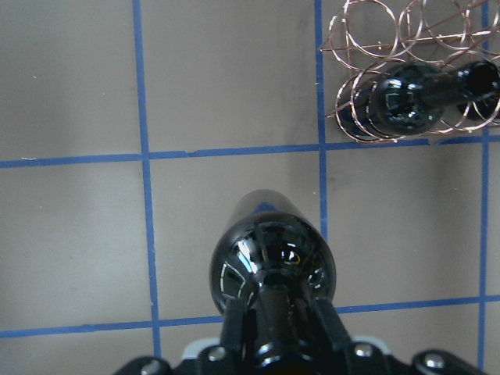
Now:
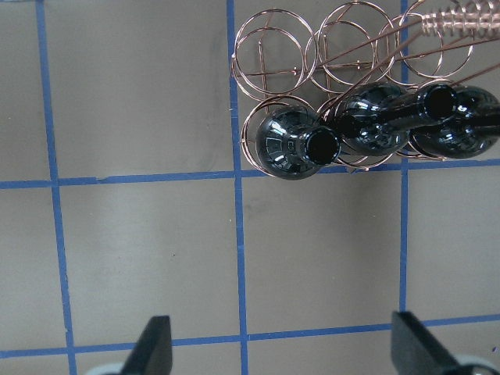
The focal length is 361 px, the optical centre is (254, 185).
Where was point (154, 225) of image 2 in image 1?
[240, 198]
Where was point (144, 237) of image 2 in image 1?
[231, 210]
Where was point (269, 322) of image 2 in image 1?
[351, 296]
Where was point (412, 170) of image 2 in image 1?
[492, 143]
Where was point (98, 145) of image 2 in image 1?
[188, 119]
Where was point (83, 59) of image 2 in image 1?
[176, 35]
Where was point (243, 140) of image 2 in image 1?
[333, 111]
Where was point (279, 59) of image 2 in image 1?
[363, 34]
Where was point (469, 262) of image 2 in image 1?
out of view
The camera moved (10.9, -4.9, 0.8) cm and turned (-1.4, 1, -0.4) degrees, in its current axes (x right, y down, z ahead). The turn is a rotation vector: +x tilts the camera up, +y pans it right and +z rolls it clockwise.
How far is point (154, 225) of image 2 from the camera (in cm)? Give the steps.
Match in image 1: (240, 198)
Lens distortion: small
Without the rotation = (240, 198) rotated by (1.4, -1, 0.4) degrees = (234, 189)
Parallax in x = 234 - 154 = 80 px
Pixels from centre = 234 - 254 = -20 px
Depth = (focal length × move right - pixels from centre × move ahead) / parallax = (361 × 10.9 - (-20) × 0.8) / 80 = (3934.9 - (-16)) / 80 = 3950.9 / 80 = 49.4 cm
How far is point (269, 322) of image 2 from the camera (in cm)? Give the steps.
Match in image 1: (351, 296)
Lens distortion: small
Without the rotation = (351, 296) rotated by (1.4, -1, 0.4) degrees = (343, 287)
Parallax in x = 343 - 269 = 74 px
Pixels from centre = 343 - 254 = 89 px
Depth = (focal length × move right - pixels from centre × move ahead) / parallax = (361 × 10.9 - 89 × 0.8) / 74 = (3934.9 - 71.2) / 74 = 3863.7 / 74 = 52.2 cm
